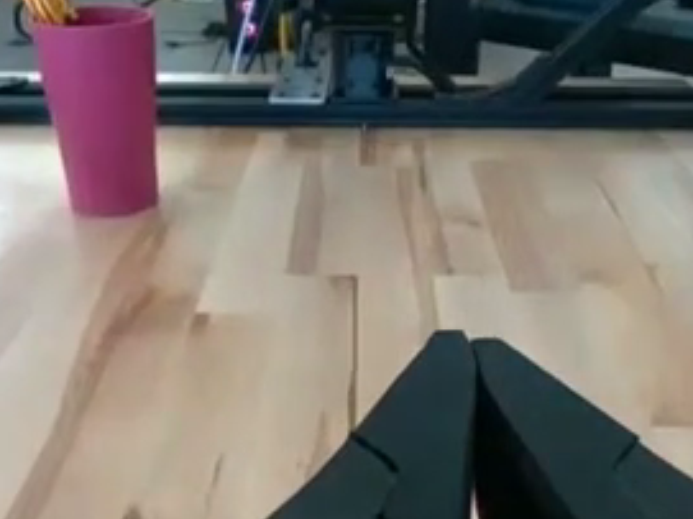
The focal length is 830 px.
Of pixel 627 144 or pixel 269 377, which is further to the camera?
pixel 627 144

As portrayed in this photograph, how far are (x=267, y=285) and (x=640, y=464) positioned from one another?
0.323m

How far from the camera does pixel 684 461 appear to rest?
29.1cm

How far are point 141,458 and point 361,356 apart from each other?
95 millimetres

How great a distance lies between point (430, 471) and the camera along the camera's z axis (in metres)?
0.069

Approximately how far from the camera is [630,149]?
0.503 metres

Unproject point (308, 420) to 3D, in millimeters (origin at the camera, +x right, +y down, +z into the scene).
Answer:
(-14, 60, 313)

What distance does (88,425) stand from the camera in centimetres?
31.4

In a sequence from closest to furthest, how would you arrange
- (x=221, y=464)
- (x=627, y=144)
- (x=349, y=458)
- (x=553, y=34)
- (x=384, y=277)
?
(x=349, y=458) → (x=221, y=464) → (x=384, y=277) → (x=627, y=144) → (x=553, y=34)

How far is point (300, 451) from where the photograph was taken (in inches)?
11.79

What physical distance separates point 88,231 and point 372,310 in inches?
6.26

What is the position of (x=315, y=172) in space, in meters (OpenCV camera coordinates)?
(-0.017, -0.051, 0.481)

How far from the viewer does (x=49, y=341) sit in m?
0.355

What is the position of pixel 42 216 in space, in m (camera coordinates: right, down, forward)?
(-0.160, -0.023, 0.445)

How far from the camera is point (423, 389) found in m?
0.087

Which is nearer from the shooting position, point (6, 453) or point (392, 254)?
point (6, 453)

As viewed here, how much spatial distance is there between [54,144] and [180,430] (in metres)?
0.277

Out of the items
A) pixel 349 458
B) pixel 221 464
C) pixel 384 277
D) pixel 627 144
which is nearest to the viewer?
pixel 349 458

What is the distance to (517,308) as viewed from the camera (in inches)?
14.54

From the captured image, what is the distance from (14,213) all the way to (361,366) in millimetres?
222

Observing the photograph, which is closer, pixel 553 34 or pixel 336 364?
pixel 336 364

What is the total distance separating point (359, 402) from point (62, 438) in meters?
0.109

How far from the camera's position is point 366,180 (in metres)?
0.474
